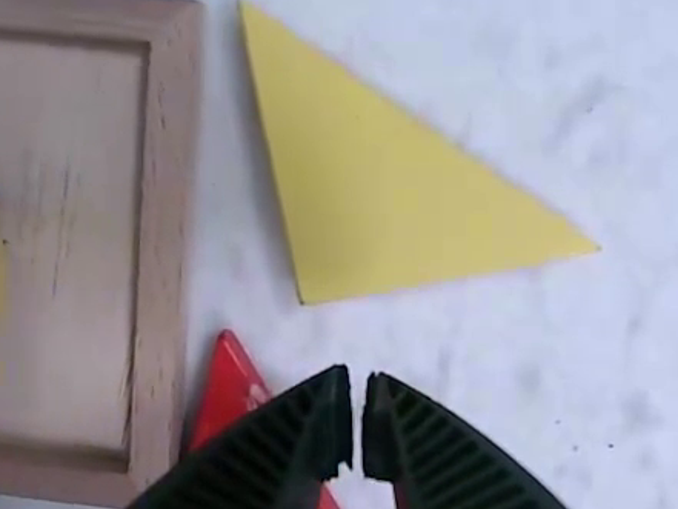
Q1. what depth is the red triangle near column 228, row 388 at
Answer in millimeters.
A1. 165 millimeters.

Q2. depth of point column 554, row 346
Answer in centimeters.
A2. 16.5 centimeters.

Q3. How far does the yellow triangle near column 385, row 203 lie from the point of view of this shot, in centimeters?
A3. 15.7 centimeters.

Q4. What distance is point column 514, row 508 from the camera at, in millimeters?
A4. 90 millimeters.

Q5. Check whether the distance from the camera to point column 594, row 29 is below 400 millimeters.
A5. Yes.

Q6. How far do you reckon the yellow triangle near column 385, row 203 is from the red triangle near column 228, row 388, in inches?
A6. 2.3 inches.

